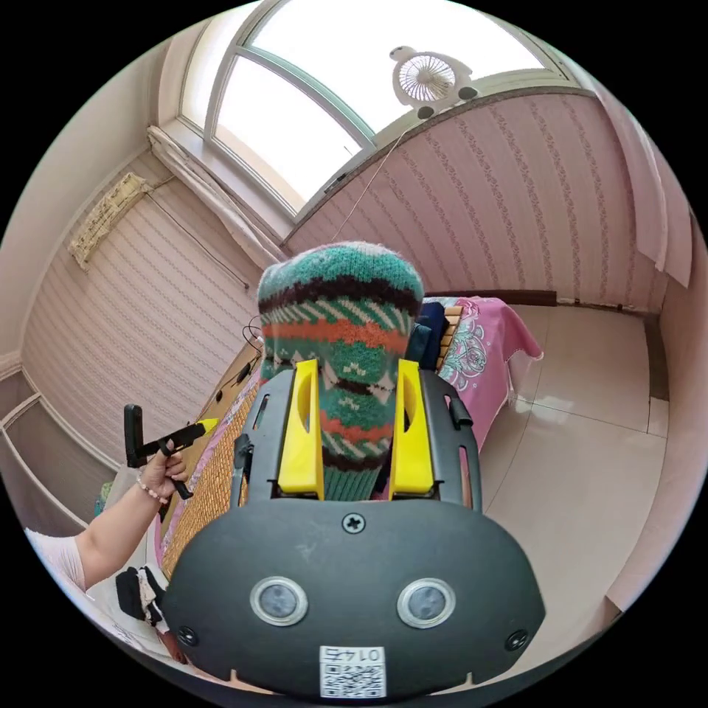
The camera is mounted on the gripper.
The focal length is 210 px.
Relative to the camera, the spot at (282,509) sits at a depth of 2 inches.
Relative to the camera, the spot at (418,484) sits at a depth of 2 inches.
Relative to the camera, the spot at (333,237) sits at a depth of 51 inches.
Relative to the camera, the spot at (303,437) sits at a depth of 3 inches.
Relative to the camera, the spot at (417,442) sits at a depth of 3 inches.
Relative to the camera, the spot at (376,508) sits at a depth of 2 inches.
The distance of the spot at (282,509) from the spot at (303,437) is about 1 inch.
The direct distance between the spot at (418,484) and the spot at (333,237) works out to 61 inches.
